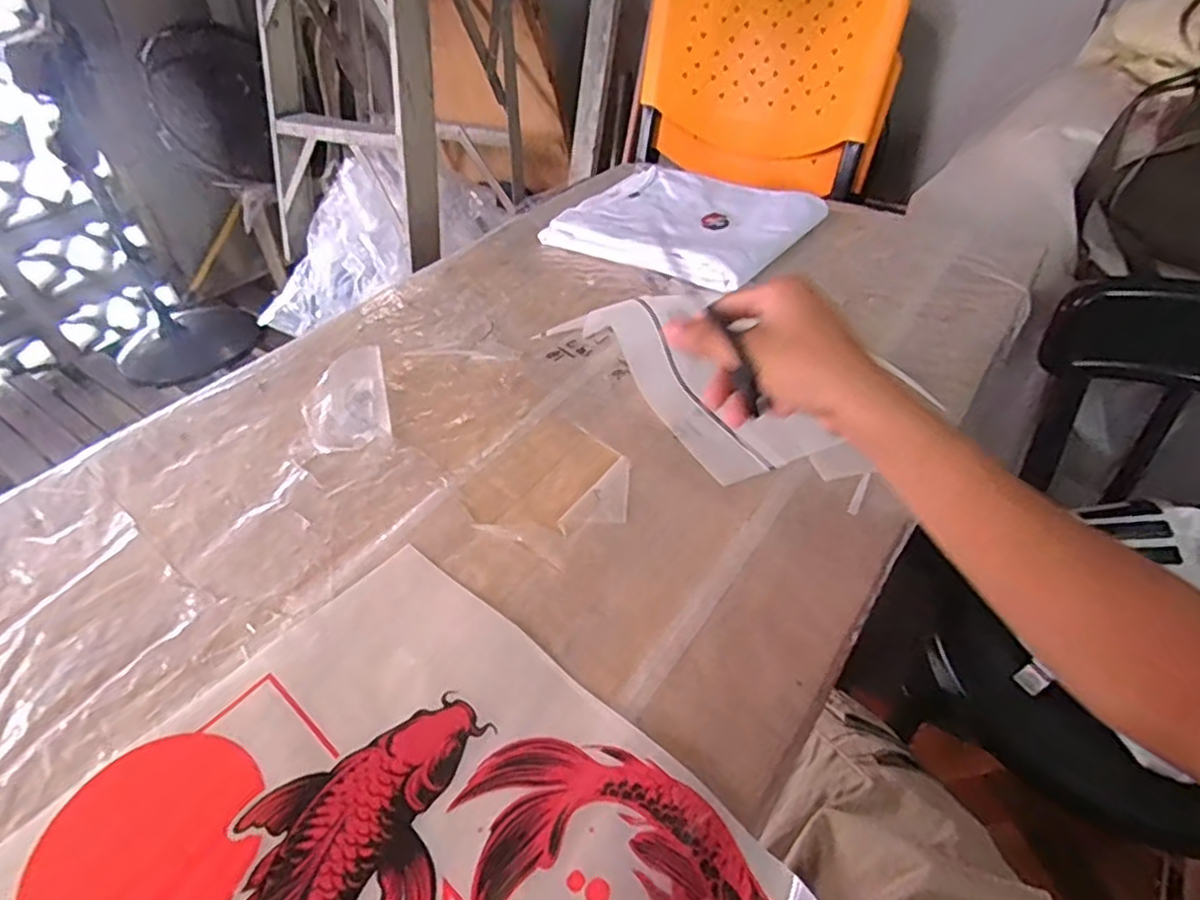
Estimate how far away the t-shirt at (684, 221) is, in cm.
76.7
